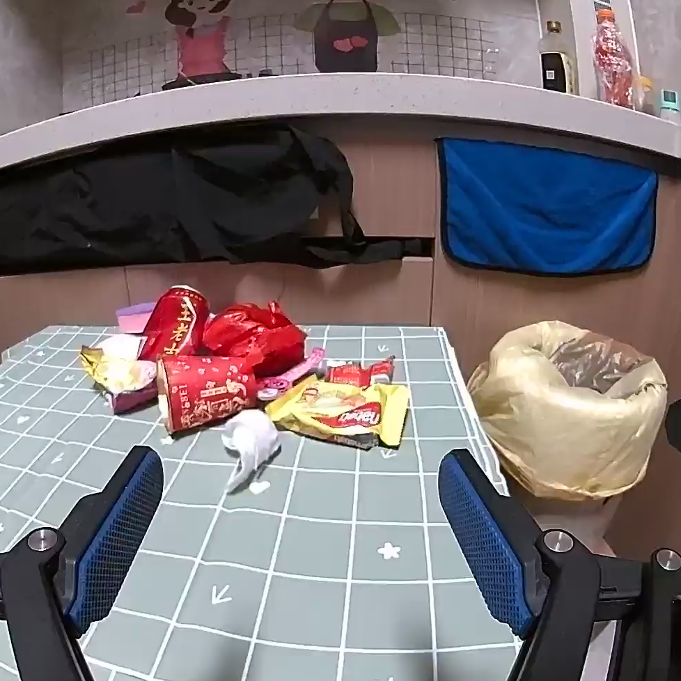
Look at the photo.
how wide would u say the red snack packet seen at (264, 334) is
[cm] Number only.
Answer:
6.1
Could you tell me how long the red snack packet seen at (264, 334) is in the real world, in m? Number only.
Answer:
0.100
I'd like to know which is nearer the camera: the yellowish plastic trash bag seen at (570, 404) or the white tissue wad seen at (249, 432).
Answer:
white tissue wad
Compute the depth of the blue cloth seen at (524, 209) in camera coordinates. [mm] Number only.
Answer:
491
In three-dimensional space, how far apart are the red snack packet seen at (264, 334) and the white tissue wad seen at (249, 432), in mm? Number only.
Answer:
124
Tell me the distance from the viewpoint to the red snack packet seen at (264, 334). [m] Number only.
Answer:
0.411
